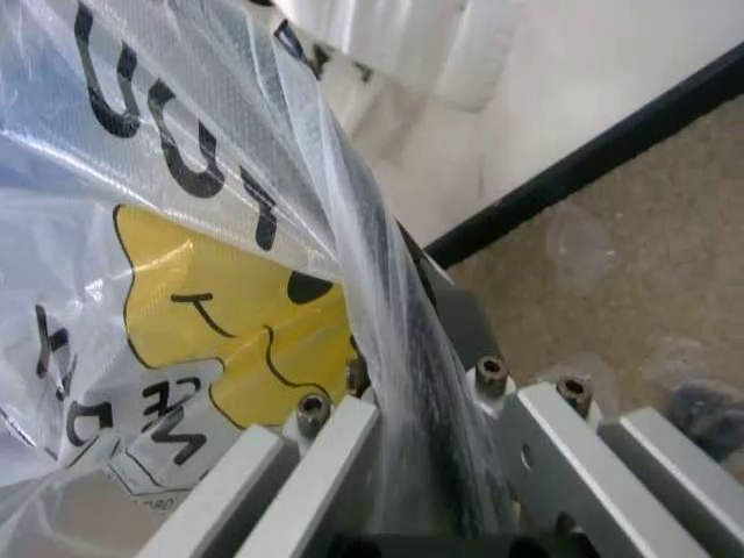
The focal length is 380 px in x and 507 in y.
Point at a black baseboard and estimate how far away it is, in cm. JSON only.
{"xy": [716, 84], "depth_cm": 39.9}
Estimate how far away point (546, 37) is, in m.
0.37
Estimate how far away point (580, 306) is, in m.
0.45
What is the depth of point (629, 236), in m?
0.44
